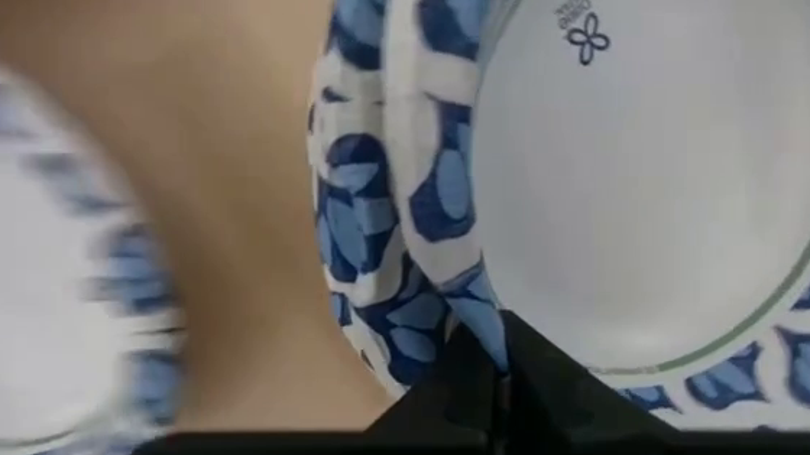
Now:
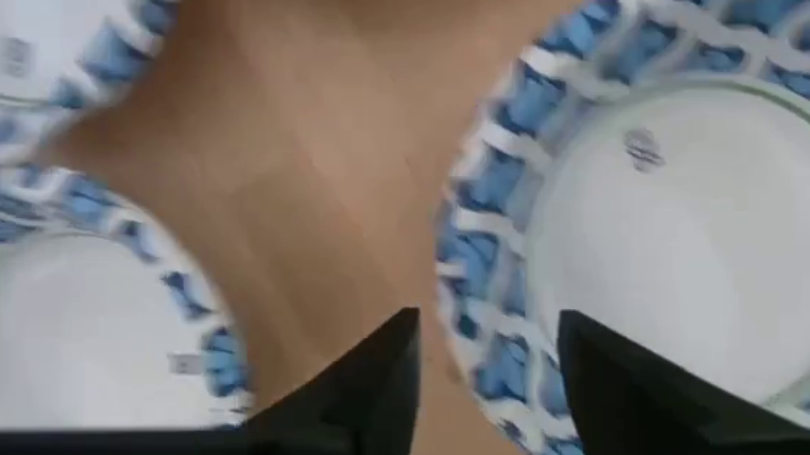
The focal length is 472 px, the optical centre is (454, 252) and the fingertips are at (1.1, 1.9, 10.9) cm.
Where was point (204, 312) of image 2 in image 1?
[105, 207]
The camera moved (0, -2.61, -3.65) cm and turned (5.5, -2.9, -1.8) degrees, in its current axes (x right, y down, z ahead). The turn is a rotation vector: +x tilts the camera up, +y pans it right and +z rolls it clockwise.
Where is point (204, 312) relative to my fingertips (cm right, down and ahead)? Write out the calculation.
In image 1: (105, 207)
Lens distortion: small
Corrected for the turn = (105, 207) rotated by (-5.5, 2.9, 1.8) degrees = (143, 243)
Disparity in y = 243 - 312 = -69 px
Pixels from centre = 243 - 252 = -9 px
Depth = (focal length · move down - pixels from centre · move ahead) / disparity = (472 · (-2.61) - (-9) · (-3.65)) / (-69) = (-1231.92 - 32.85) / (-69) = -1264.77 / (-69) = 18.3 cm
Right of the camera = (x - centre x) · depth / focal length = (204 - 454) · 18.3 / 472 = -9.7 cm
Down from the camera = (y - centre y) · depth / focal length = (312 - 252) · 18.3 / 472 = 2.3 cm
Offset = (right, down, depth) - fingertips = (-9.7, 2.3, 18.3) - (1.1, 1.9, 10.9) = (-10.8, 0.4, 7.4) cm
Between the fingers? no
